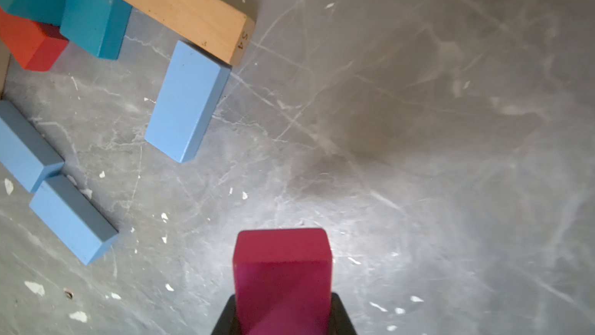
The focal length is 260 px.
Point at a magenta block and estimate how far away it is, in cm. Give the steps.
Location: (282, 261)
Opposite edges: (236, 309), (329, 309)
Span in the image = 329 - 236 = 93 px
Real span ~ 2.7 cm
Distance from the camera = focal length * real span / span in the image = 260 * 2.7 / 93 = 7.5 cm
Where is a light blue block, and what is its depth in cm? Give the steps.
Location: (60, 203)
Opposite edges: (41, 185), (104, 251)
Span in the image = sqrt((104 - 41)**2 + (251 - 185)**2) = 91 px
Real span ~ 6.3 cm
Distance from the camera = focal length * real span / span in the image = 260 * 6.3 / 91 = 18.0 cm
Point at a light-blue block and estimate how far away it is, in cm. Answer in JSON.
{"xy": [4, 130], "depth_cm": 18.4}
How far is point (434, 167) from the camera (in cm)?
14.1
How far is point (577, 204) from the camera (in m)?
0.131
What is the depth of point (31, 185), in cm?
18.8
